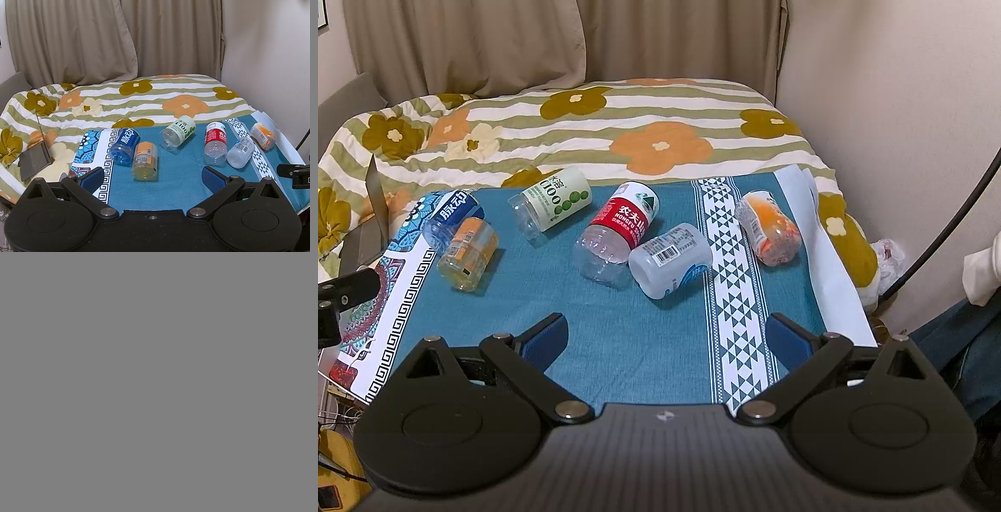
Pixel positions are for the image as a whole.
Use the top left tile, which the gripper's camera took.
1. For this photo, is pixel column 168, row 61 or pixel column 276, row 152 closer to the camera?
pixel column 276, row 152
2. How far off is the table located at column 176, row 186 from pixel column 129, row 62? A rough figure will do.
1.20 meters
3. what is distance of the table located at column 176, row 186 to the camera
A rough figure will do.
0.34 meters
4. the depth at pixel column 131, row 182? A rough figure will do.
0.35 meters
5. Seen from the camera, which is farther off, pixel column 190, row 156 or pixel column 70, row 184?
pixel column 190, row 156
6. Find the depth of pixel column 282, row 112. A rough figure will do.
0.73 meters
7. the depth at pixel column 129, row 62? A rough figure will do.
1.26 meters
